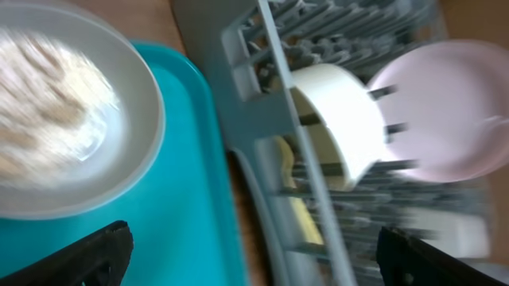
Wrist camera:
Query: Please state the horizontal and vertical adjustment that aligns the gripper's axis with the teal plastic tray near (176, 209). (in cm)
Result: 7 cm to the left, 8 cm down
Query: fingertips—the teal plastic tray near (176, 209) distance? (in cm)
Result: 15 cm
